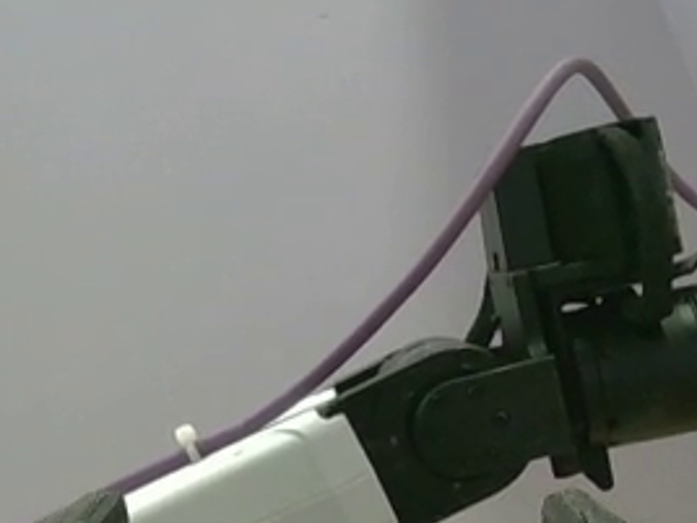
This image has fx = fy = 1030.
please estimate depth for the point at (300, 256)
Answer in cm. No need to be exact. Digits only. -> 81
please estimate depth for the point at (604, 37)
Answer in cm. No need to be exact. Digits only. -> 91
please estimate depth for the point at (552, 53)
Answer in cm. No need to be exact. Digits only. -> 89
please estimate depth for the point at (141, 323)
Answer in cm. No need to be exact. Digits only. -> 77
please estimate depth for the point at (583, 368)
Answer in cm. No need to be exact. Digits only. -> 37
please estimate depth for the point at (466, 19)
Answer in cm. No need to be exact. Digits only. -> 88
